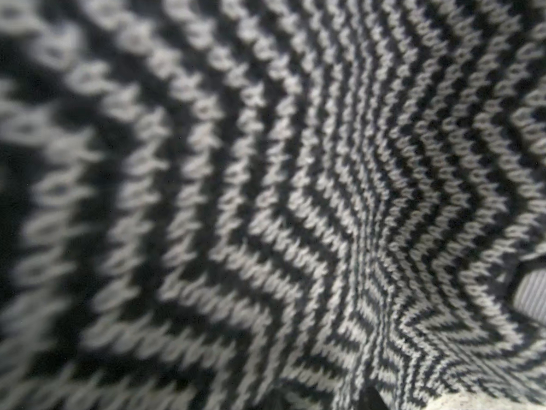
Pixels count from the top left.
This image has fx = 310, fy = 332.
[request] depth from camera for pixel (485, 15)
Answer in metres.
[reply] 0.078 metres
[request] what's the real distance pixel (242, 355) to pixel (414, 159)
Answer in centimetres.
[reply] 7.9 centimetres
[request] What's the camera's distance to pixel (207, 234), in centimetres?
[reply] 6.9 centimetres
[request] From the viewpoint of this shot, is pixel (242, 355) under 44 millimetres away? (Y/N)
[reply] N
